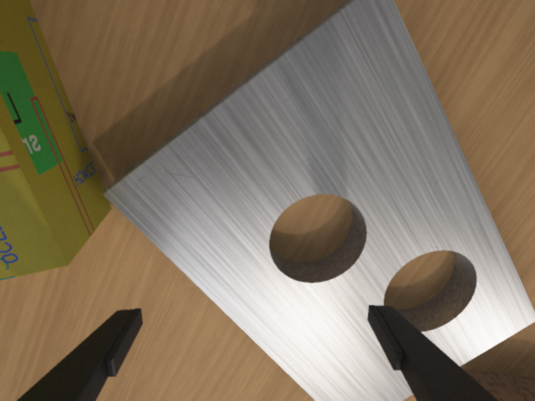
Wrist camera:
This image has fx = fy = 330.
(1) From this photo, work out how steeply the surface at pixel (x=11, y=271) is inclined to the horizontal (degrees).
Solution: 0 deg.
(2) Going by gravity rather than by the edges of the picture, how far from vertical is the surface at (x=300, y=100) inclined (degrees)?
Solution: 90 deg.
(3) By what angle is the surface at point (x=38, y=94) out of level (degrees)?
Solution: 90 deg.
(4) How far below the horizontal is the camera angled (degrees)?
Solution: 67 deg.
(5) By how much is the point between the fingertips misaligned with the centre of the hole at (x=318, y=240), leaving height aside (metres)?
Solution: 0.03 metres.
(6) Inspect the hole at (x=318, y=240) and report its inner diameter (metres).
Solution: 0.04 metres.
